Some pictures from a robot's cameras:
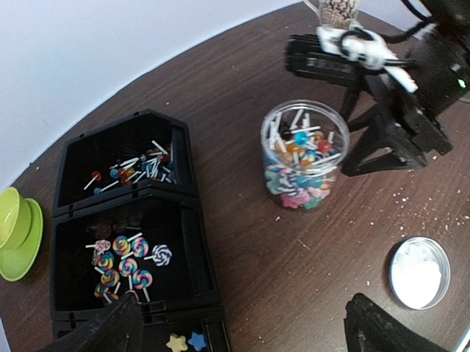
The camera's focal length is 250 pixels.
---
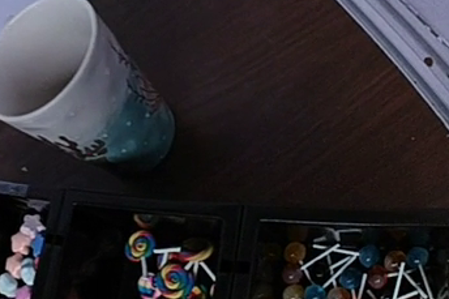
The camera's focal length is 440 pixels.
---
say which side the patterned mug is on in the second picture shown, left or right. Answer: left
